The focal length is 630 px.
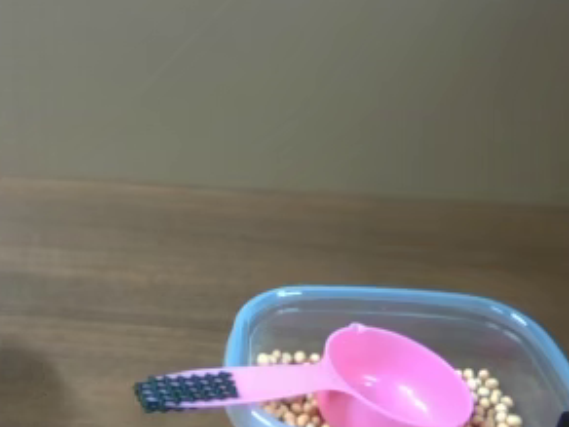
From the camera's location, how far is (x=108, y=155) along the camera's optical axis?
0.615m

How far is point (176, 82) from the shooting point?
58.6 centimetres

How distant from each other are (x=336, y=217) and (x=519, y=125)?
199 mm

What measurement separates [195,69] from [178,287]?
22.1cm

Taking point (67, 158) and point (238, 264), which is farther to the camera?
point (67, 158)

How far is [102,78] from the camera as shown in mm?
582

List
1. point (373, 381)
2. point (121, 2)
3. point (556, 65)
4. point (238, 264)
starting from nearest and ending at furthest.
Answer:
1. point (373, 381)
2. point (238, 264)
3. point (121, 2)
4. point (556, 65)

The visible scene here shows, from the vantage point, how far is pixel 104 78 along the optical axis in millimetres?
582

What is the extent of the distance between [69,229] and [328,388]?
1.086 feet

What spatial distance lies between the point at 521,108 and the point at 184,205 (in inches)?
13.06

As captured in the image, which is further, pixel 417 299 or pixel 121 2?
pixel 121 2

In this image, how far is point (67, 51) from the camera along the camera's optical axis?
0.569 meters

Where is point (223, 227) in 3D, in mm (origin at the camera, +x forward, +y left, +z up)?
(558, 55, -12)

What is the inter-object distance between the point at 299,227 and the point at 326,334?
0.232 metres

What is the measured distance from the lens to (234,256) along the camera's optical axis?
514 mm

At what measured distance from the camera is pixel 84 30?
0.561 metres

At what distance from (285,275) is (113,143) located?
0.772 feet

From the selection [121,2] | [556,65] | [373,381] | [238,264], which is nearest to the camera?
[373,381]

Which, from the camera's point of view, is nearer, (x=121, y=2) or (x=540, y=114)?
(x=121, y=2)

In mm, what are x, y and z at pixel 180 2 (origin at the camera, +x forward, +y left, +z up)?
(554, 93, 187)

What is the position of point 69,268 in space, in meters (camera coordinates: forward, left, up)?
(0.476, 0.166, -0.042)

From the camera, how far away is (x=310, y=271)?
50.2 centimetres

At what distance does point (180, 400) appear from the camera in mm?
244
